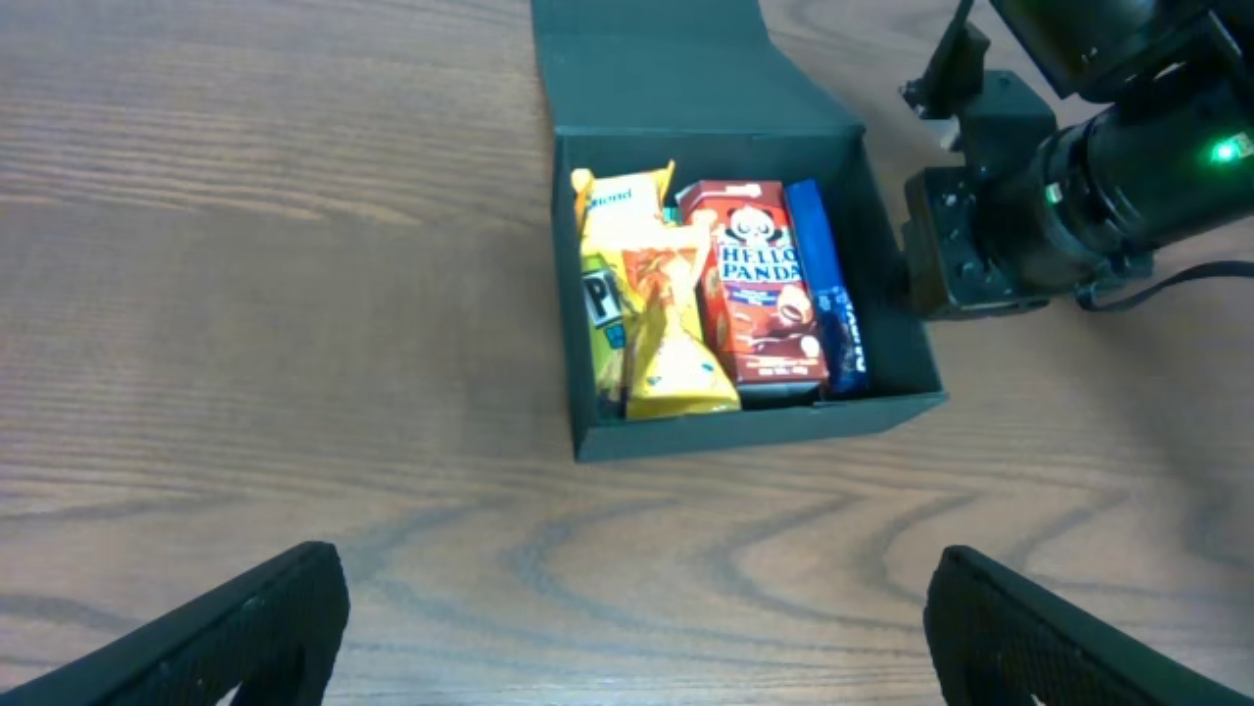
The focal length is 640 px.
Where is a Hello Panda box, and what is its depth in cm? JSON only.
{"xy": [755, 295], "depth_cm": 38.6}
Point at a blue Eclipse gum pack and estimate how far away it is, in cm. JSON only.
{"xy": [816, 244], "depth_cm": 40.9}
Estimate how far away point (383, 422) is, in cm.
37.4
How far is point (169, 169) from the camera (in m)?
0.414
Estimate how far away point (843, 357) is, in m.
0.387
